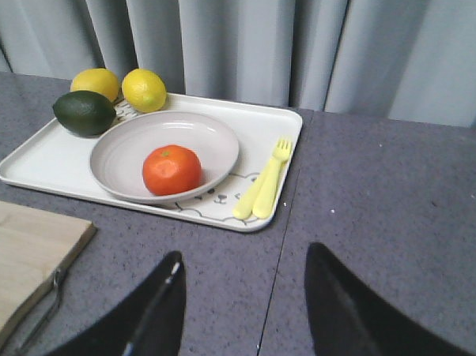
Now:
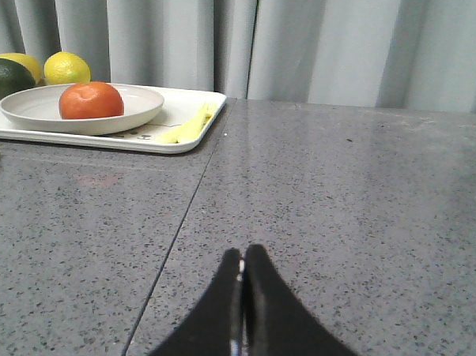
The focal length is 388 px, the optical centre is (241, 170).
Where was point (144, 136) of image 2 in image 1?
[220, 198]
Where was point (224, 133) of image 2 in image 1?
[299, 186]
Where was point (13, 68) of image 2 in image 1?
[95, 102]
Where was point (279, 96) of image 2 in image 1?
[360, 107]
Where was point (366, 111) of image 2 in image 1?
[460, 139]
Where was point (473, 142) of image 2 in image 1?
out of view
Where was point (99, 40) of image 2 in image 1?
[172, 41]
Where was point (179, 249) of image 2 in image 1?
out of view
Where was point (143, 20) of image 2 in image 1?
[217, 24]
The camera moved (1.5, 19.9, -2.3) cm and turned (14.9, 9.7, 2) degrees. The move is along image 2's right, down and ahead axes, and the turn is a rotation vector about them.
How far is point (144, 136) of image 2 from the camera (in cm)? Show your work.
In image 1: (220, 198)
Lens distortion: small
With the camera's turn undone = (220, 198) rotated by (-14.9, -9.7, -2) degrees = (152, 308)
Parallax in y = 308 − 136 = 172 px
Pixels from centre = 308 − 170 = 138 px
Depth = (focal length × move down − pixels from centre × move ahead) ÷ parallax = (388 × 19.9 − 138 × (-2.3)) ÷ 172 = (7721.2 − (-317.4)) ÷ 172 = 8038.6 ÷ 172 = 46.7 cm
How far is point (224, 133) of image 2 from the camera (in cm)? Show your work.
In image 1: (299, 186)
Lens distortion: small
With the camera's turn undone = (299, 186) rotated by (-14.9, -9.7, -2) degrees = (236, 289)
Parallax in y = 289 − 133 = 156 px
Pixels from centre = 289 − 170 = 119 px
Depth = (focal length × move down − pixels from centre × move ahead) ÷ parallax = (388 × 19.9 − 119 × (-2.3)) ÷ 156 = (7721.2 − (-273.7)) ÷ 156 = 7994.9 ÷ 156 = 51.2 cm
